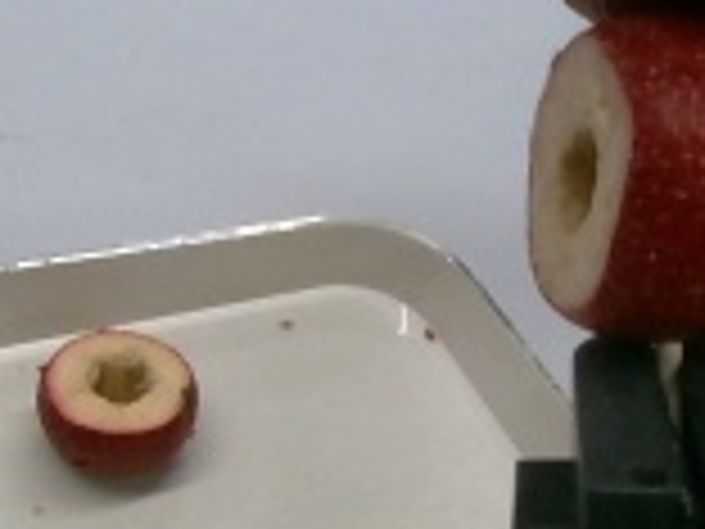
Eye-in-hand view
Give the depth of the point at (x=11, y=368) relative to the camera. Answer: 8.8 inches
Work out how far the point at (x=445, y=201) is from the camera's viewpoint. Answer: 12.2 inches
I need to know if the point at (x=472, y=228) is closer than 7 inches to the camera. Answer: nope
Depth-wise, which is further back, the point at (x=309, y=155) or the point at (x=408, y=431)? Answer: the point at (x=309, y=155)
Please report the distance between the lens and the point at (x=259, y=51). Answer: 13.4 inches
